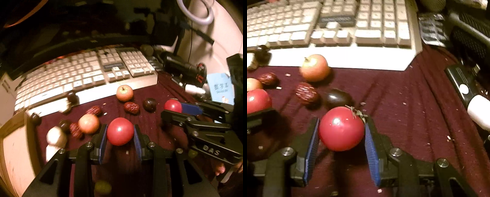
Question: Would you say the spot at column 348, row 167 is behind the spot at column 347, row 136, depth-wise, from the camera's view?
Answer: yes

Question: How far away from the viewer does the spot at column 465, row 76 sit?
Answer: 16.3 centimetres

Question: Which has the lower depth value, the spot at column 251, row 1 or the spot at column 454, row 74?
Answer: the spot at column 454, row 74

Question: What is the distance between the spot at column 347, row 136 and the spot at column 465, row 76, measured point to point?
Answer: 15.0 centimetres

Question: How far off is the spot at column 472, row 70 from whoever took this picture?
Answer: 16.3 centimetres

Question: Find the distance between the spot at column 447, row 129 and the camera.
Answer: 14.6 centimetres

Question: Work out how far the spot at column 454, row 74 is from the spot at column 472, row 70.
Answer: 2.7 centimetres

